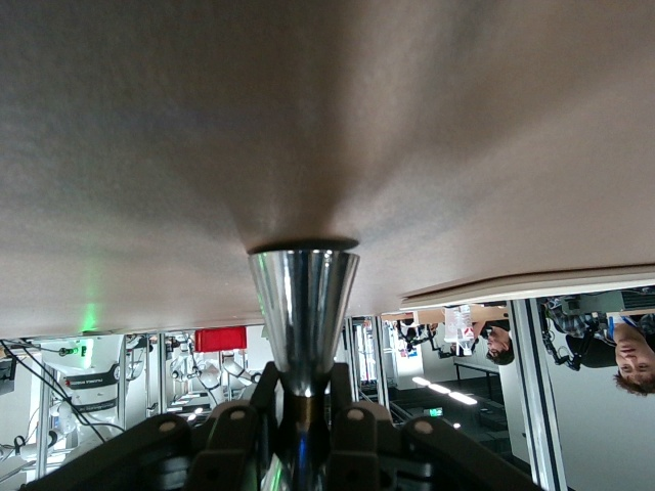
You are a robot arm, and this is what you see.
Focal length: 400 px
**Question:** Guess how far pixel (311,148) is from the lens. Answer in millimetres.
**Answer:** Roughly 64 millimeters.

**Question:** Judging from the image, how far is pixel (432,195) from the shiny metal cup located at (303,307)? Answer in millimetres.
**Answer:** approx 54 millimeters

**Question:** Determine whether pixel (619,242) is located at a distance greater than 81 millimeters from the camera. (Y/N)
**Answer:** Y

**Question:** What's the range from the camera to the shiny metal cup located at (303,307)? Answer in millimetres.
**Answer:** It's about 124 millimeters away.

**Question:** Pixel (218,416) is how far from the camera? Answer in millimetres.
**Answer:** Approximately 117 millimeters.

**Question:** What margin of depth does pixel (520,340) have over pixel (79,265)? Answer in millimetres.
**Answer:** Around 583 millimeters deeper.

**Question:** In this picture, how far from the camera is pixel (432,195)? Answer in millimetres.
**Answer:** Looks like 93 millimeters.

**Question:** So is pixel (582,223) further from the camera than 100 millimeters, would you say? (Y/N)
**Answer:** Y

